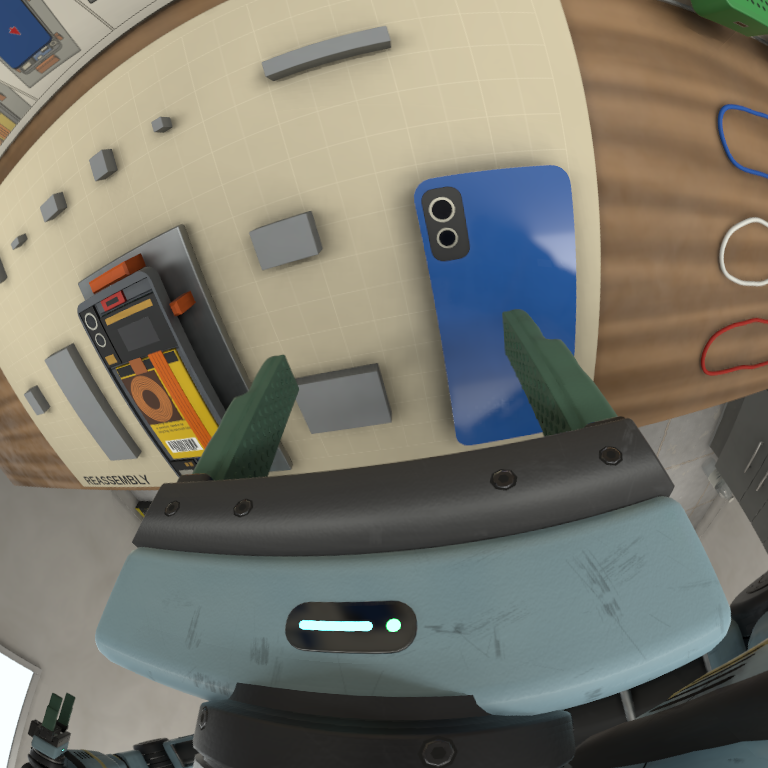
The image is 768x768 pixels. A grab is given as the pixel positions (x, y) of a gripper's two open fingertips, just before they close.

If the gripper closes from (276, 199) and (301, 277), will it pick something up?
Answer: Yes

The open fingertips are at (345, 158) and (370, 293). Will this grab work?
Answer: No

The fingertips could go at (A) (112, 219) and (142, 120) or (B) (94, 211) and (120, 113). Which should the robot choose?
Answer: B

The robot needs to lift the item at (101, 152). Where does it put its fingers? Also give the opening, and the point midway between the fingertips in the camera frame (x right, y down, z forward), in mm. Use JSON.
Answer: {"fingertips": [[90, 177], [125, 150]], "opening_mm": 35, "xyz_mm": [-167, -132, 140]}

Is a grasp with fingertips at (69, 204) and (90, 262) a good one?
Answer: No

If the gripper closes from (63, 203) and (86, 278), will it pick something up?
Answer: No

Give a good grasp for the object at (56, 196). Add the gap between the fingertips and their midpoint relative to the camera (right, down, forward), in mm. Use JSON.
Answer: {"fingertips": [[50, 184], [63, 228]], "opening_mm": 36, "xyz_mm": [-225, -122, 149]}

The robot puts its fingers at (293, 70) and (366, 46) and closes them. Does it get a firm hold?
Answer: No

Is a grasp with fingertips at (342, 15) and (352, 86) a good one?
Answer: Yes

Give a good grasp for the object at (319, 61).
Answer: [[321, 28], [336, 81]]

